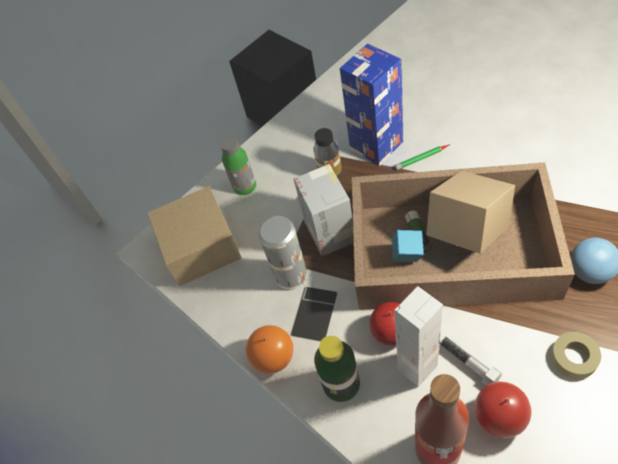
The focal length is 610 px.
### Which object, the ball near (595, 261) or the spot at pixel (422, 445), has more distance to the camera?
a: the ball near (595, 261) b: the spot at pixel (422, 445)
a

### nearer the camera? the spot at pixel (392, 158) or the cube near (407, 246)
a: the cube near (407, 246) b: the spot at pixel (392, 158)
a

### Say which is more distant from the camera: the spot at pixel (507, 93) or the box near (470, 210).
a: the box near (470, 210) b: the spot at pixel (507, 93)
b

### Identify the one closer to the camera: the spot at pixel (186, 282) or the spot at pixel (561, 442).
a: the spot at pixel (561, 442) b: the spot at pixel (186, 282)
a

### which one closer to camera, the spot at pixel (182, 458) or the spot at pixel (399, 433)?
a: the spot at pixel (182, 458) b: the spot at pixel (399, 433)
b

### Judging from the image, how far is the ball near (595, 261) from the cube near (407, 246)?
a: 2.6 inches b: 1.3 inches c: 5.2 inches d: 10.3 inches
d

